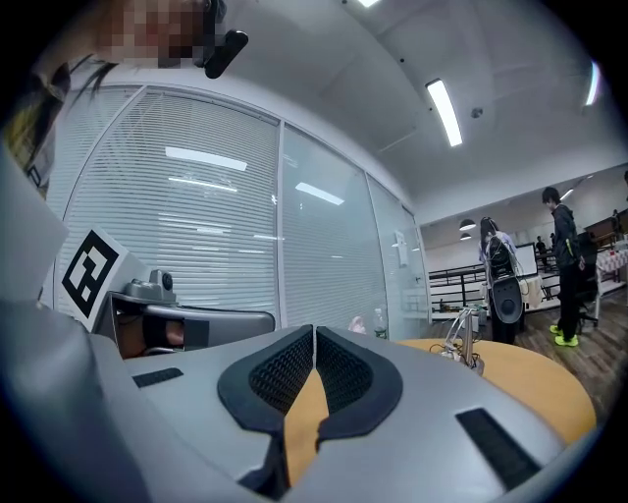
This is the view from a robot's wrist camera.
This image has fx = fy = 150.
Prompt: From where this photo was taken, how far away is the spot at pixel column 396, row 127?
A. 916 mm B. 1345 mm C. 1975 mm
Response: C.

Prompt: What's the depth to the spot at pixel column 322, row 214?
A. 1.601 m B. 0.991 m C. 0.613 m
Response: B.

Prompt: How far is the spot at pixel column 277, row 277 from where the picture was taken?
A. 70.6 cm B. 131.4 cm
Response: A.

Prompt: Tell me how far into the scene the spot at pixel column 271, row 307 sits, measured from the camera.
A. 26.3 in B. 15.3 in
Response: A.

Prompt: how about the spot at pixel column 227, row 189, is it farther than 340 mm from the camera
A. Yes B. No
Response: A.

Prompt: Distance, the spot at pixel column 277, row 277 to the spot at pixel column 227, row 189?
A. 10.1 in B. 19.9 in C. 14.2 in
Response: B.

